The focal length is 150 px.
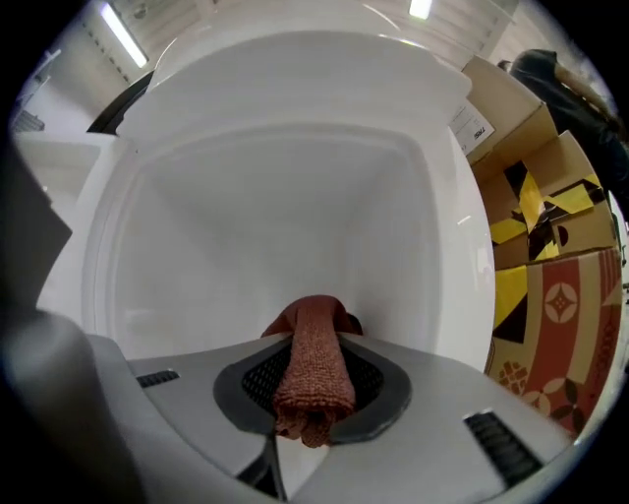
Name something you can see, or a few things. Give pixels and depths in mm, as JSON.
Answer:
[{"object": "reddish-brown cloth", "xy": [313, 369], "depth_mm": 56}, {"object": "back wall", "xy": [286, 237], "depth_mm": 218}]

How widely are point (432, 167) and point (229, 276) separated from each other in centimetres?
25.9

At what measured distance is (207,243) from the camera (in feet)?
0.608

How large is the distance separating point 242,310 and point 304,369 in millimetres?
186

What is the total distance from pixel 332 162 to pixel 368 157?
2.5cm

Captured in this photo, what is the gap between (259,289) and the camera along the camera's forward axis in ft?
0.691

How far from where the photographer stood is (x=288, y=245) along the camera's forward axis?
0.719 ft

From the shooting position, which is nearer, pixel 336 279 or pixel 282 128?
pixel 282 128

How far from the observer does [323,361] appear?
60 mm

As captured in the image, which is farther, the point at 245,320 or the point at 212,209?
the point at 245,320

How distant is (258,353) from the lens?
0.062 metres

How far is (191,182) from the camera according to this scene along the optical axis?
0.113 meters

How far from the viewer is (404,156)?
7.0cm

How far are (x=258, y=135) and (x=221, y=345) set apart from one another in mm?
275

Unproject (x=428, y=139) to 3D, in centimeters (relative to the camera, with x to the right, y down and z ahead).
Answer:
(6.6, -6.5, 6.1)

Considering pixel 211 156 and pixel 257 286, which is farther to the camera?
pixel 257 286

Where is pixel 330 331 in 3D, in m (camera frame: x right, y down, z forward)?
(0.009, 0.048, 0.083)

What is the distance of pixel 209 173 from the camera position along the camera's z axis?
10.7 cm
